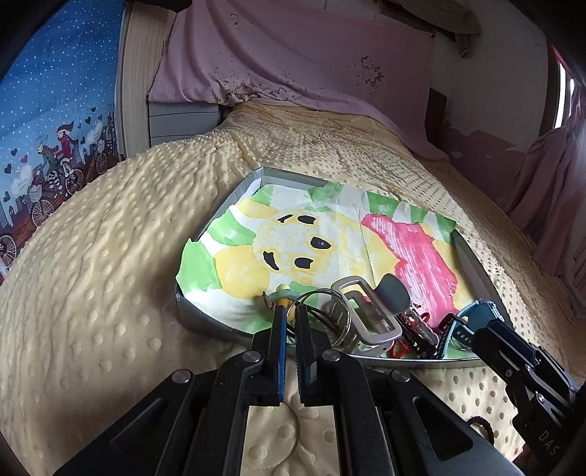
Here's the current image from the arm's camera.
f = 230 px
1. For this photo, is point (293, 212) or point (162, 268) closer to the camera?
point (162, 268)
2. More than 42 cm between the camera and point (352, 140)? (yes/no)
yes
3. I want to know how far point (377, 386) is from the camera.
6.6 cm
